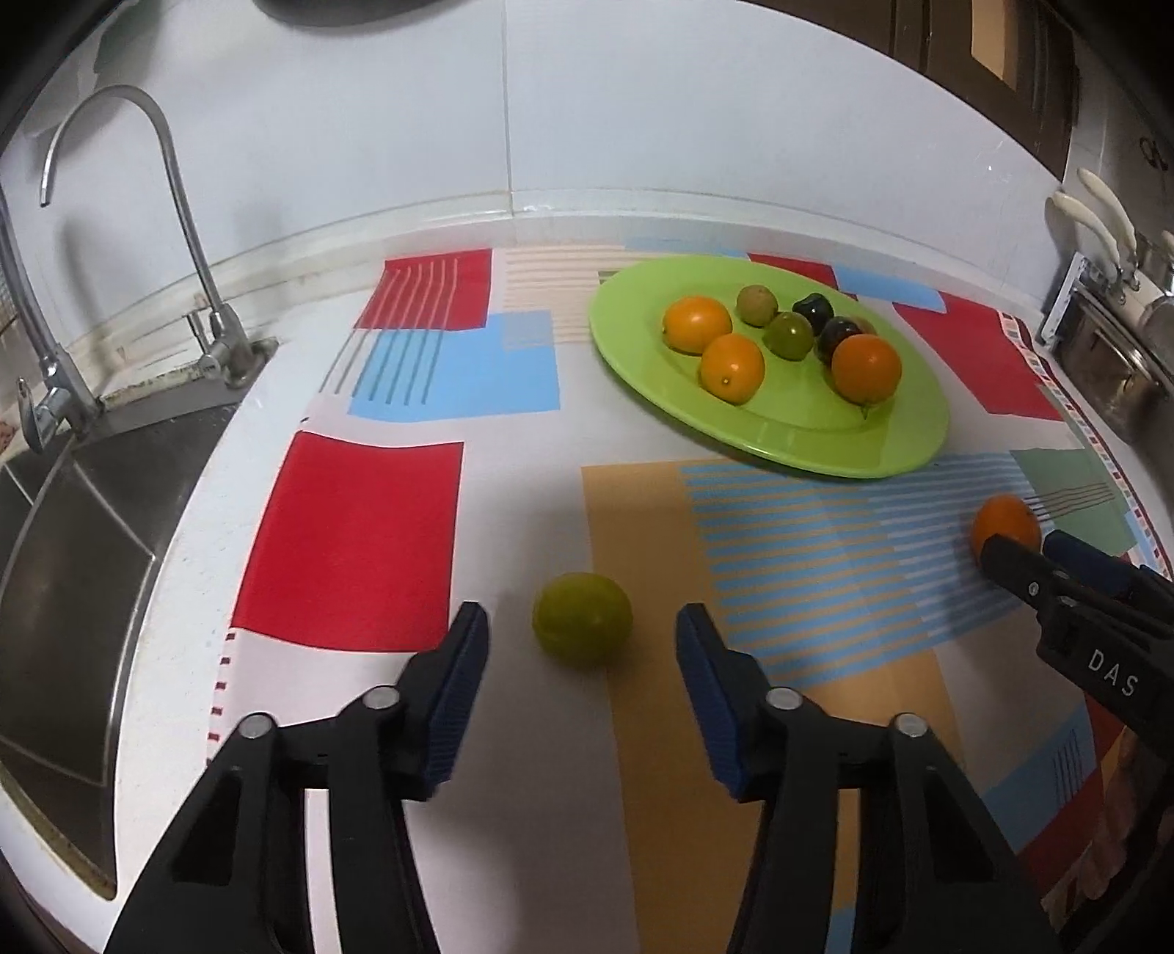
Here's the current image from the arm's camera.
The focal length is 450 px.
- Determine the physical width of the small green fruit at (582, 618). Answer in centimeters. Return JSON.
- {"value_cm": 3.0}
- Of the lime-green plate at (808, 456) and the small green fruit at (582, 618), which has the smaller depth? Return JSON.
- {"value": "small green fruit"}
